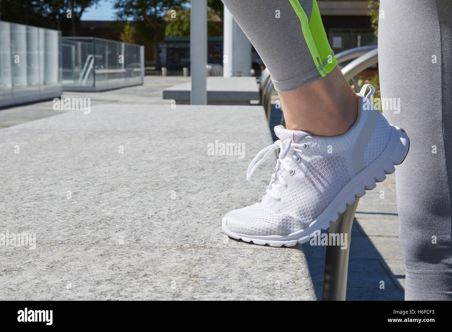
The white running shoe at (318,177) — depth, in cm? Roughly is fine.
95 centimetres.
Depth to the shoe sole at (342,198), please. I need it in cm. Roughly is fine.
96 centimetres.
